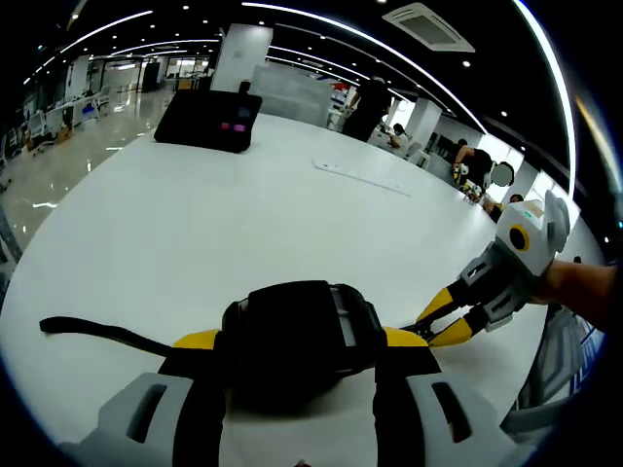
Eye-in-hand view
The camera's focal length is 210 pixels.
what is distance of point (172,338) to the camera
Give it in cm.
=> about 12.0 centimeters
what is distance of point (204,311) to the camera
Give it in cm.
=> about 15.1 centimeters
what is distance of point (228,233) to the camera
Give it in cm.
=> about 22.8 centimeters
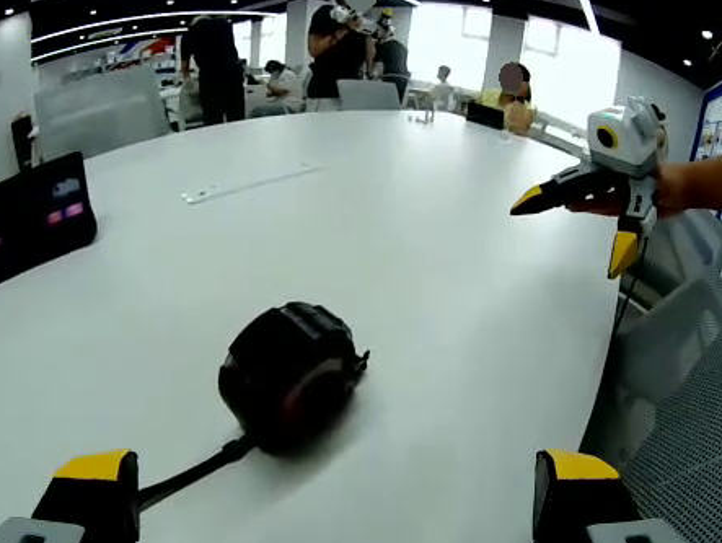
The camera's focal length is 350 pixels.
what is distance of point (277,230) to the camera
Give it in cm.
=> about 45.7 centimeters
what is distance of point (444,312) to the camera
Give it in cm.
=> about 35.1 centimeters
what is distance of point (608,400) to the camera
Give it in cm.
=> about 27.0 centimeters
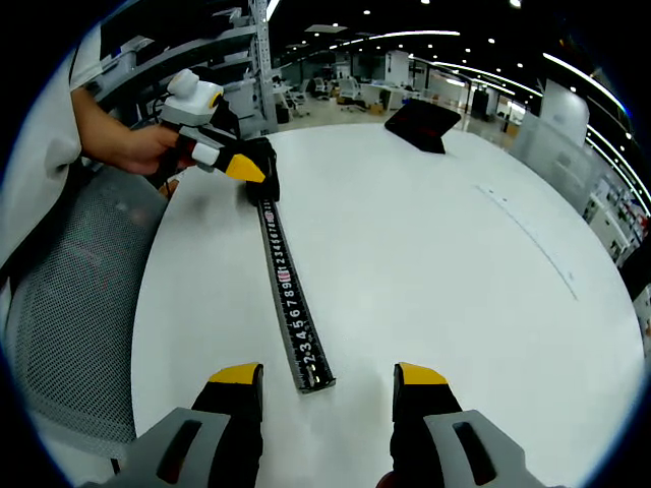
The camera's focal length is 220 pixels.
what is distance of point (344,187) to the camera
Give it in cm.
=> about 31.0 centimeters
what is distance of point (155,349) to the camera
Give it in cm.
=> about 15.0 centimeters
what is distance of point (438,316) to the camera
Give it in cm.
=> about 17.5 centimeters
